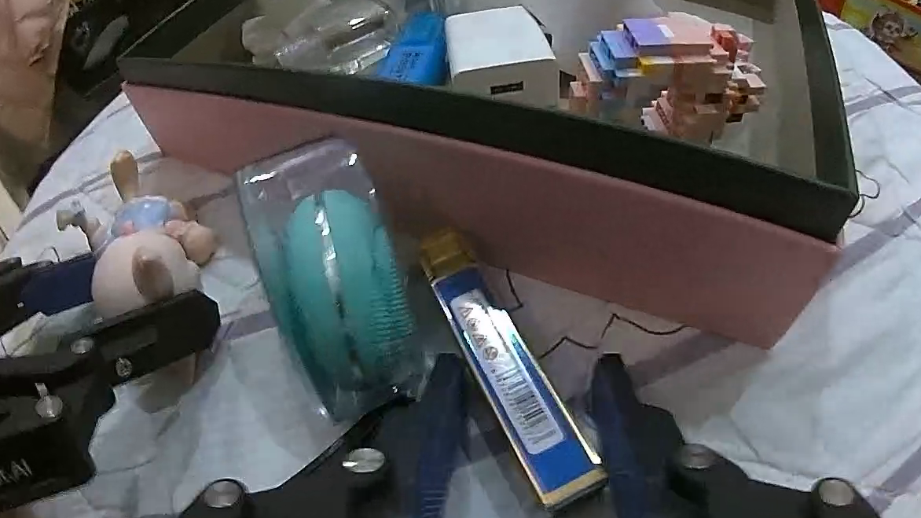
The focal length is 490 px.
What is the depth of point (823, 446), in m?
0.101
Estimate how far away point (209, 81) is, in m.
0.131
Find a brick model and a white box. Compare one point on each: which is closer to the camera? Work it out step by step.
Brick model: at (667, 70), depth: about 12.1 cm
White box: at (497, 56), depth: about 16.5 cm
Depths: 12.1 < 16.5
Closer to the camera: brick model
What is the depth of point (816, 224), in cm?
8.6
